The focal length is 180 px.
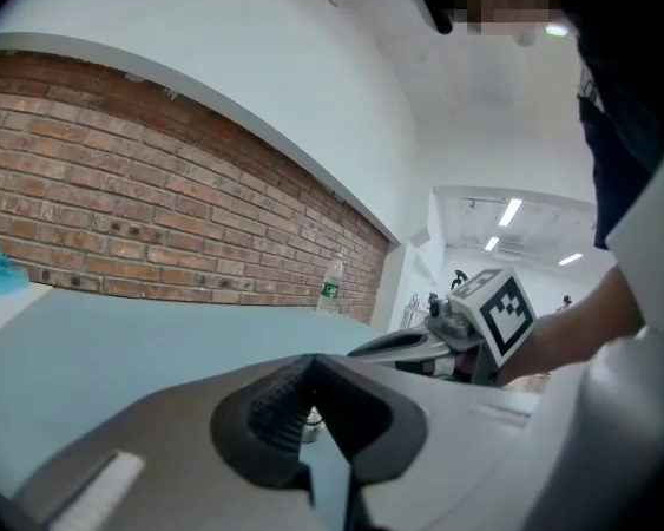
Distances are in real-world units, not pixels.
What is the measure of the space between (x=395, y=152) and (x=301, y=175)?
99.9 cm

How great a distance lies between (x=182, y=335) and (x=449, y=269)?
275.37 inches

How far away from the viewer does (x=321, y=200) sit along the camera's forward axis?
3.017ft

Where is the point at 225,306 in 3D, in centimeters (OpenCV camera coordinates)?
(-39.7, 15.3, 59.0)

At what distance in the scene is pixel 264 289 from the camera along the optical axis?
0.729m

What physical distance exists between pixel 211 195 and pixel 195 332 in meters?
0.436

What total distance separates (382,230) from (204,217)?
1.260 metres

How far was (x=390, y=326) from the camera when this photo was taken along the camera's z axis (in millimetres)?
1678

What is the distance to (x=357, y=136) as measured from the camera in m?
0.884

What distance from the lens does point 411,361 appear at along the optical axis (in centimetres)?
14.1

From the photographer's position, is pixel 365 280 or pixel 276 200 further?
pixel 365 280

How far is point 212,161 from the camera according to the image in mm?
475

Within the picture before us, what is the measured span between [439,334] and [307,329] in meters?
0.528

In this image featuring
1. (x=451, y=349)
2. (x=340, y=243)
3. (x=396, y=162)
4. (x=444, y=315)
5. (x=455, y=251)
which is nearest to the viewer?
(x=451, y=349)

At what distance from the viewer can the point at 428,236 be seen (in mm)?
1771

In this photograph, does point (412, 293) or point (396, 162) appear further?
point (412, 293)

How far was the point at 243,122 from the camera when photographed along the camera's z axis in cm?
46.7

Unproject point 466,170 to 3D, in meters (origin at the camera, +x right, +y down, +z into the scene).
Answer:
(1.360, -0.951, 1.477)

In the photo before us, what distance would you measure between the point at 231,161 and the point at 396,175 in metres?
1.296

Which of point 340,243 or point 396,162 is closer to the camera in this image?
point 340,243

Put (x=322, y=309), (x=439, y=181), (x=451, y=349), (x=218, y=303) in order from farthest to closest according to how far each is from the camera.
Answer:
(x=439, y=181) > (x=322, y=309) > (x=218, y=303) > (x=451, y=349)

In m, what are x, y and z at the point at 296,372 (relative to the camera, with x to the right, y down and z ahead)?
(-0.019, 0.060, 0.089)

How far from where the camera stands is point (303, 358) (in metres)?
0.102
